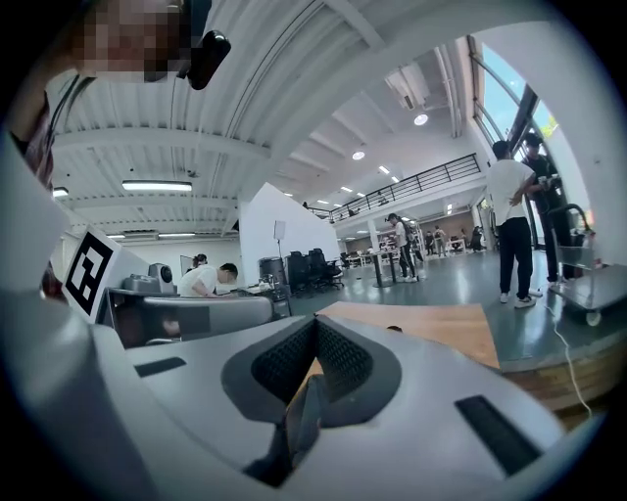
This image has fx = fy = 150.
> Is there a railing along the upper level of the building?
Yes, a dark railing runs along the upper level.
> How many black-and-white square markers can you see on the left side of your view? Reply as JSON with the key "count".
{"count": 1}
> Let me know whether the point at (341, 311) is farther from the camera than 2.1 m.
No
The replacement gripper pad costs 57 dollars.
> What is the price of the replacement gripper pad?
57 dollars
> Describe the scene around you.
You are in a large, bright indoor workspace with a white beamed ceiling, a shiny floor and an upper level with a railing. Several people are standing or working around the room, including two by the tall windows on the right and one leaning over on the left. Your gripper is in the foreground, with a wooden surface just beyond it.
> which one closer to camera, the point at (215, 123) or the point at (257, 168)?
The point at (215, 123)
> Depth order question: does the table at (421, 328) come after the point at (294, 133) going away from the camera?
No
